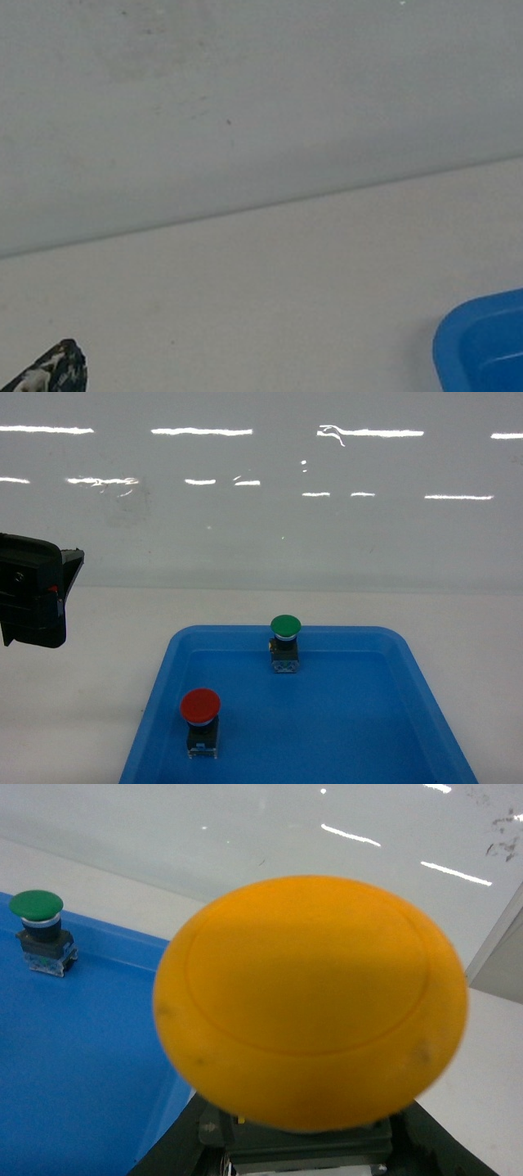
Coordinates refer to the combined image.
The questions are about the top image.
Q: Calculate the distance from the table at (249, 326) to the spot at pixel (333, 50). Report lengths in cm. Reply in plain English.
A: About 21.0 cm apart.
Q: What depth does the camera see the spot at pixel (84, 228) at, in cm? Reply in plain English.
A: It's 52.7 cm away.
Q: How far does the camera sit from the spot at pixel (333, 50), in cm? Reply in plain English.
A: 46.7 cm.
